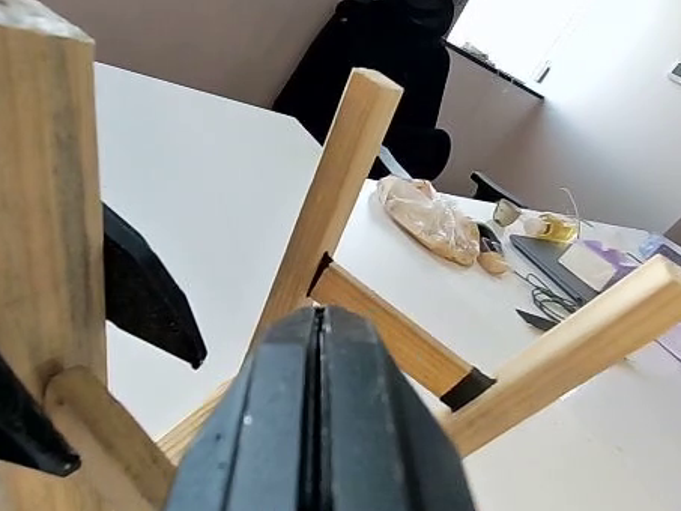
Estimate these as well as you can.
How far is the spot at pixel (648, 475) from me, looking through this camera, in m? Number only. 0.495
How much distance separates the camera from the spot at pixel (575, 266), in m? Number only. 0.897
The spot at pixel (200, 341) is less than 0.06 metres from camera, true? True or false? false
